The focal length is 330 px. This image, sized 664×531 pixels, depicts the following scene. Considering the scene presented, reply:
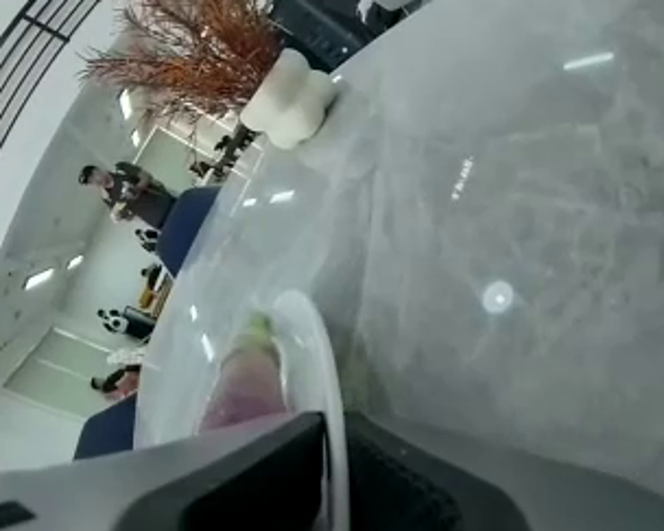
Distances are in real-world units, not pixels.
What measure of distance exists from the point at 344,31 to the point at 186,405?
3040 millimetres

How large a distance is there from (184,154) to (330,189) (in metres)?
5.81

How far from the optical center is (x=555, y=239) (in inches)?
3.80

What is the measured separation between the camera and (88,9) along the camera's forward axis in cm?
279.5

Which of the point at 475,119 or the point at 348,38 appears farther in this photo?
the point at 348,38

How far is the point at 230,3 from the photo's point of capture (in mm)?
257

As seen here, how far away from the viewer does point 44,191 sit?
3.31 metres

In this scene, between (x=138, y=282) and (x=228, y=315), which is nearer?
(x=228, y=315)

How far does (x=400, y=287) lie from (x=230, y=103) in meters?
0.31

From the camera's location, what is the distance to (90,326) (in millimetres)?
5136

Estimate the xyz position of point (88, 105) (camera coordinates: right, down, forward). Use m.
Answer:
(-3.001, -1.947, 3.282)

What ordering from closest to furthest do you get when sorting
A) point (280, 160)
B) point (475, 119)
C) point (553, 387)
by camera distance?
point (553, 387), point (475, 119), point (280, 160)

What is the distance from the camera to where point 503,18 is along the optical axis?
16.4 cm

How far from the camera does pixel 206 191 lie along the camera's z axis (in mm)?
1180

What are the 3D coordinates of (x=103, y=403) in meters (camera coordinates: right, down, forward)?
(-4.199, 2.548, 5.147)

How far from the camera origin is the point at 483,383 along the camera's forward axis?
98 millimetres

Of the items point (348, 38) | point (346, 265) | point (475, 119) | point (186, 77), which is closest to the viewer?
point (475, 119)

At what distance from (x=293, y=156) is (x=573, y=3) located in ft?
1.08

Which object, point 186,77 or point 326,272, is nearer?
point 326,272

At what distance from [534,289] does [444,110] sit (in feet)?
0.42

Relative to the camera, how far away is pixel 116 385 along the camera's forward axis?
536.5 cm

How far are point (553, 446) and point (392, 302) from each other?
8.9 cm

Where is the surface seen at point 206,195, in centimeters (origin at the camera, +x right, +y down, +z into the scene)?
(-46.5, -25.8, 116.4)
